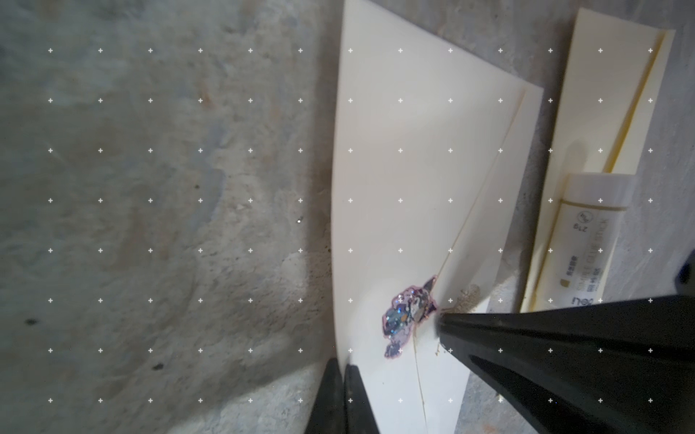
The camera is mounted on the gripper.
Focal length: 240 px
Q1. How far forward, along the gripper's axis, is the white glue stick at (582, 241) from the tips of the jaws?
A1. ~0.056 meters

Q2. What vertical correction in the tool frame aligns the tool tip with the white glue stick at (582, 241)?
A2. 0.022 meters up

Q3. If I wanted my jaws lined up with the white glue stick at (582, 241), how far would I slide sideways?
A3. 0.139 meters to the right

